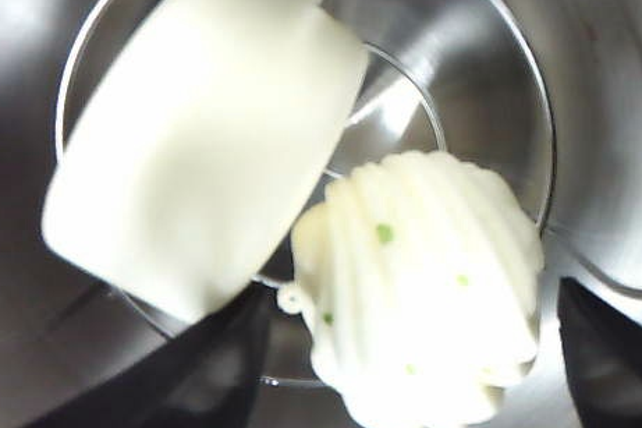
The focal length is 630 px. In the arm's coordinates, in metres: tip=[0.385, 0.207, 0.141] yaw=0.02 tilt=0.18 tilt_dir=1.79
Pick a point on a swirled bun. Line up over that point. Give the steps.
Swirled bun: at (424, 292)
Where the gripper would land: (417, 301)
Gap right in the picture ~ 0.001 m
Gap up in the picture ~ 0.005 m
Picture right, in the arm's axes = (cos(yaw), sin(yaw)) = (cos(0.02), sin(0.02)) = (1.000, 0.020)
Picture up, in the arm's axes = (-sin(yaw), cos(yaw)) = (-0.020, 1.000)
Move = gap right * picture right + gap up * picture up = 0.001 * (1.000, 0.020) + 0.005 * (-0.020, 1.000) = (0.001, 0.005) m
New position = tip + move = (0.385, 0.207) + (0.001, 0.005) = (0.386, 0.212) m
Length of the move = sqrt(0.001**2 + 0.005**2) = 0.005 m
Lined up before the move (within 0.02 m)? 0.005 < 0.02, so yes
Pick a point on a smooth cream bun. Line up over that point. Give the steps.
Smooth cream bun: at (199, 173)
Where the gripper would land: (417, 301)
Gap right in the picture ~ -0.034 m
Gap up in the picture ~ 0.029 m
Picture right, in the arm's axes = (cos(yaw), sin(yaw)) = (cos(0.02), sin(0.02)) = (1.000, 0.020)
Picture up, in the arm's axes = (-sin(yaw), cos(yaw)) = (-0.020, 1.000)
Move = gap right * picture right + gap up * picture up = -0.034 * (1.000, 0.020) + 0.029 * (-0.020, 1.000) = (-0.035, 0.028) m
New position = tip + move = (0.385, 0.207) + (-0.035, 0.028) = (0.350, 0.235) m
Length of the move = sqrt((-0.035)**2 + 0.028**2) = 0.045 m
Lined up before the move (within 0.02 m)? 0.045 >= 0.02, so no
